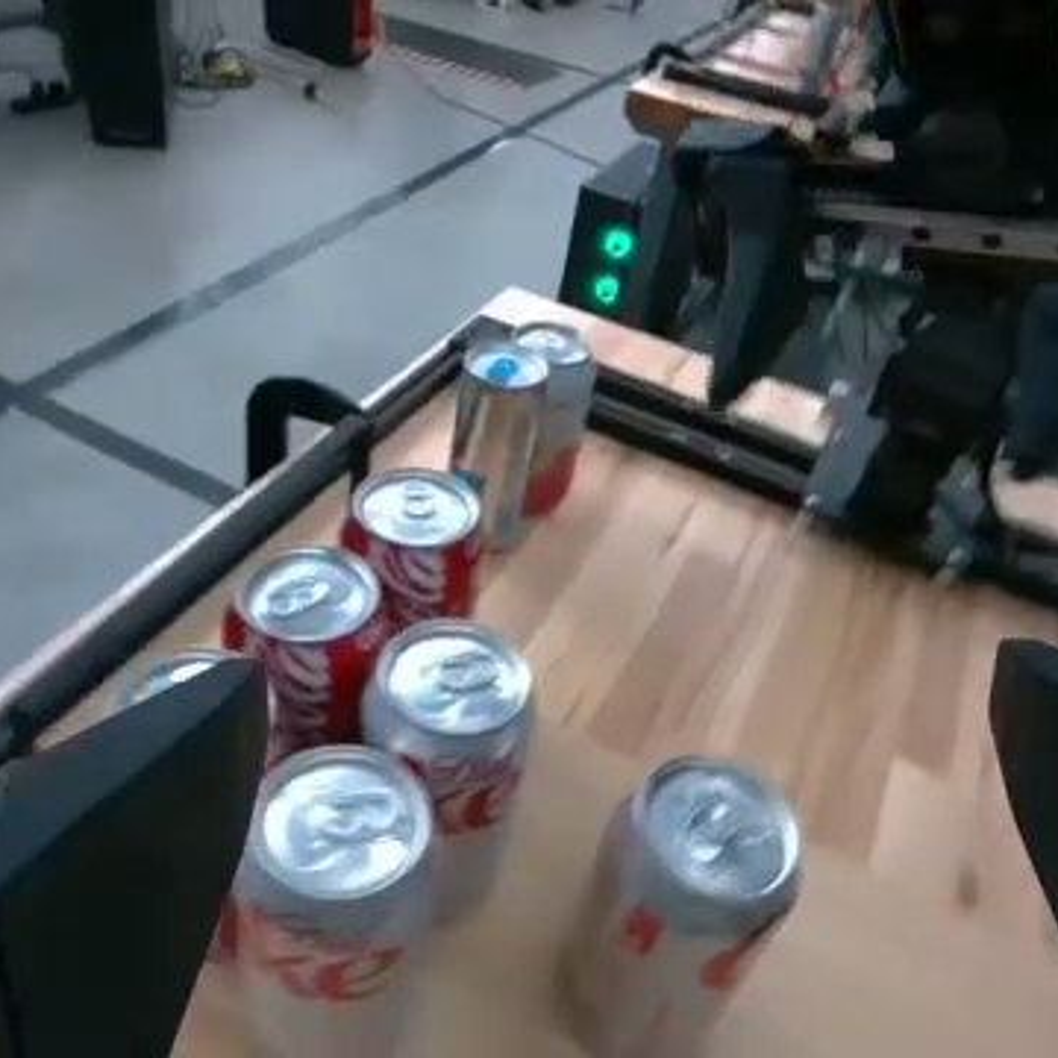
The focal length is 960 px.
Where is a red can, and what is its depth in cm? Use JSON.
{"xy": [415, 512], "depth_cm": 41.4}
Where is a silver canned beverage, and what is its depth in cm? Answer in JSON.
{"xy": [506, 371], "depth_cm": 58.4}
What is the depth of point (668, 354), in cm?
89.7
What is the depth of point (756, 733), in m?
0.567
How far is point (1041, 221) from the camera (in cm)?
26.5
